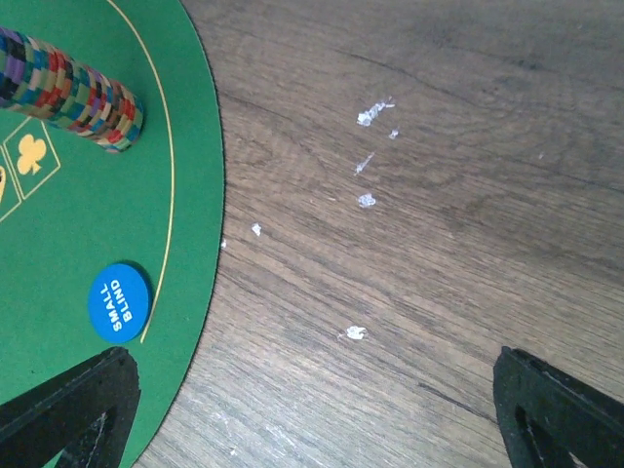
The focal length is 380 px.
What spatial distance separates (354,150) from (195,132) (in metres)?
0.102

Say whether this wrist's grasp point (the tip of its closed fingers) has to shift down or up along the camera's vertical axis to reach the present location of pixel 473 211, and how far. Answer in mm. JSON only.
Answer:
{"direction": "up", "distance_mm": 45}

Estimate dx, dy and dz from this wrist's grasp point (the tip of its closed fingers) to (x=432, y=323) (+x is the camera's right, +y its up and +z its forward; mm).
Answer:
(56, -7, 83)

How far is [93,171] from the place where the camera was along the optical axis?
26.0 cm

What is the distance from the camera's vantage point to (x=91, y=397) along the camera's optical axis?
7.5cm

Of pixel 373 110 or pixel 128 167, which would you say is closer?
pixel 373 110

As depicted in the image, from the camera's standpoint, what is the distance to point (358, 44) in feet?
0.673

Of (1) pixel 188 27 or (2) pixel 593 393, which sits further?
(1) pixel 188 27

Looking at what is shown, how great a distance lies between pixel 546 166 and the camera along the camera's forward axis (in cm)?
16.8

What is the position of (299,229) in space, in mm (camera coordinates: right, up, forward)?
(-6, 2, 206)

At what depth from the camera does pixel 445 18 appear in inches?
7.50

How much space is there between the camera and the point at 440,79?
7.41 inches

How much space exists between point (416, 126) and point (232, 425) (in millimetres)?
187

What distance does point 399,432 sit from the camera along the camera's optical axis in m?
0.178

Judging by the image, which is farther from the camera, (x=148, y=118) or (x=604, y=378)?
(x=148, y=118)

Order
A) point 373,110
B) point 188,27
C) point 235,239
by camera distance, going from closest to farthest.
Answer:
point 373,110 < point 235,239 < point 188,27

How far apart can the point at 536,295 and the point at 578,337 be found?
0.023 meters

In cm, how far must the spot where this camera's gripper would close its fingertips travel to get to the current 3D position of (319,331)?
10.3

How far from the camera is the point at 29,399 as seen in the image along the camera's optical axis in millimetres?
66

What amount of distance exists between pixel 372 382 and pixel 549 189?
0.120 m

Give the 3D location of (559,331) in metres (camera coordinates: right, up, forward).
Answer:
(0.106, -0.041, 0.160)

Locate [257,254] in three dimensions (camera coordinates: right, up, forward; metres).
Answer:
(-0.029, -0.012, 0.213)

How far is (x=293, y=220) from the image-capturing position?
208 mm

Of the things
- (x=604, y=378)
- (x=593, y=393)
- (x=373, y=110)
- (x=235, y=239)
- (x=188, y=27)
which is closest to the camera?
(x=593, y=393)

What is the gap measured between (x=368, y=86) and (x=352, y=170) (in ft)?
0.150

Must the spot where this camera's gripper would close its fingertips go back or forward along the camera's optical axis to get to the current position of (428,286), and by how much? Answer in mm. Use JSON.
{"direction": "forward", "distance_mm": 85}

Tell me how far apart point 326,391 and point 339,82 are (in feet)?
0.535
